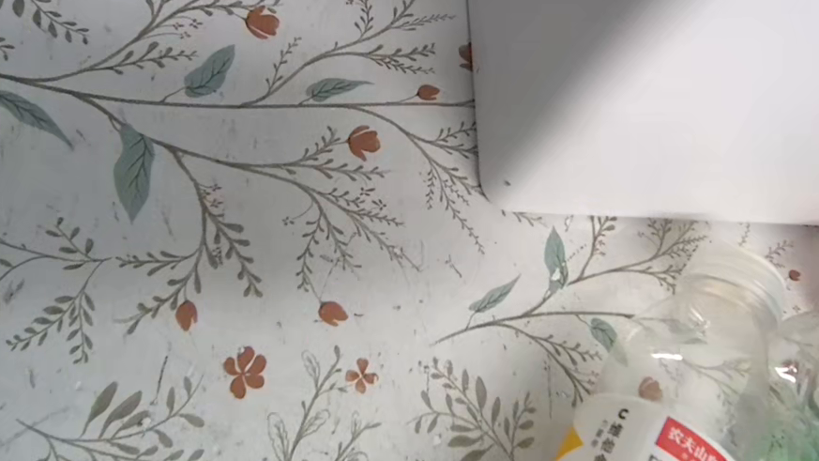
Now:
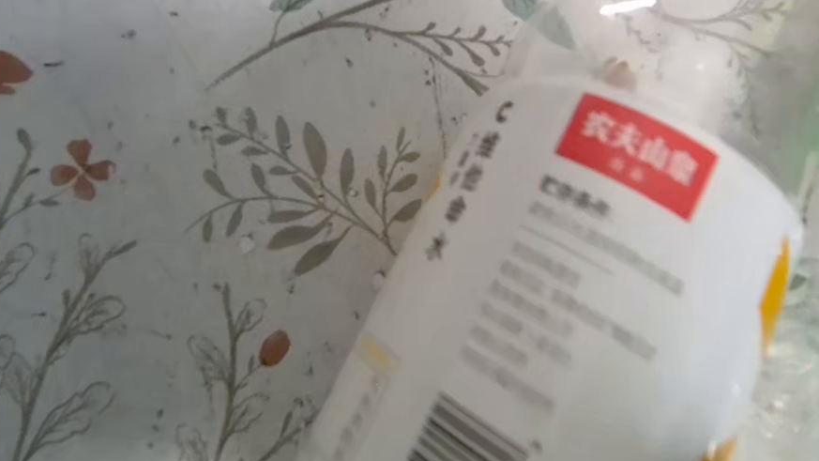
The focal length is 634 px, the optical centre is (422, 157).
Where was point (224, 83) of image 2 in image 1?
[439, 344]
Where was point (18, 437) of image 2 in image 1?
out of view
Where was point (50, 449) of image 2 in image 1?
out of view
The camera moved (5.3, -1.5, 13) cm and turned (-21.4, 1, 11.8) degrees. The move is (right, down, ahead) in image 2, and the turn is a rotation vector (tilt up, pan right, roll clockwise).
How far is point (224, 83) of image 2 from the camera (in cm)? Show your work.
Match in image 1: (439, 344)
Lens distortion: small, but non-square pixels can throw off triangulation
Depth by eye: about 14.6 cm
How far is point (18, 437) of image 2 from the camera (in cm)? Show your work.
Match in image 1: out of view, so can't triangulate
Depth by eye: about 13.2 cm
